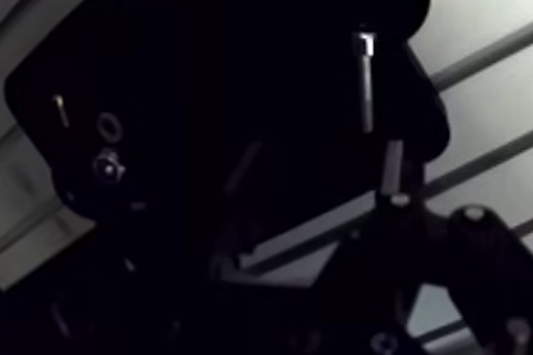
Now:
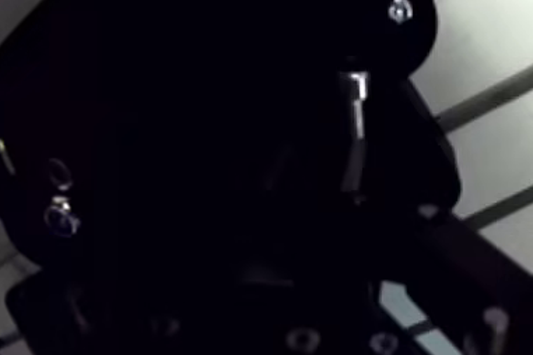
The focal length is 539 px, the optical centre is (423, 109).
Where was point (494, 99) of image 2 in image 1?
[478, 65]
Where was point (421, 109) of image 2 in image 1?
[417, 68]
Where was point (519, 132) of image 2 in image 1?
[500, 92]
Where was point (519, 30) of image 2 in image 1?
[497, 5]
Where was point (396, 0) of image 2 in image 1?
out of view
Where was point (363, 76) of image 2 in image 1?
[370, 36]
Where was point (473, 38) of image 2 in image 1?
[460, 12]
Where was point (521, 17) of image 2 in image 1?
out of view
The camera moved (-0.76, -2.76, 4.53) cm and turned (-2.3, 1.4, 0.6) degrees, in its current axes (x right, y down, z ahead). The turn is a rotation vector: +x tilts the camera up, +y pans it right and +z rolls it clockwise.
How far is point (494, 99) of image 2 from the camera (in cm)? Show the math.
In image 1: (478, 65)
Lens distortion: small
With the camera's turn undone = (478, 65) rotated by (2.3, -1.4, -0.6) degrees = (464, 43)
Disparity in y = 43 - 99 = -56 px
Pixels from centre = 43 - 109 = -66 px
Depth = (focal length * move down - pixels from centre * move ahead) / disparity = (539 * (-2.76) - (-66) * 4.53) / (-56) = (-1487.64 - (-298.98)) / (-56) = -1188.66 / (-56) = 21.2 cm
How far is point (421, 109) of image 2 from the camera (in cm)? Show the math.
In image 1: (417, 68)
Lens distortion: small
With the camera's turn undone = (417, 68) rotated by (2.3, -1.4, -0.6) degrees = (403, 46)
Disparity in y = 46 - 109 = -63 px
Pixels from centre = 46 - 109 = -63 px
Depth = (focal length * move down - pixels from centre * move ahead) / disparity = (539 * (-2.76) - (-63) * 4.53) / (-63) = (-1487.64 - (-285.39)) / (-63) = -1202.25 / (-63) = 19.1 cm
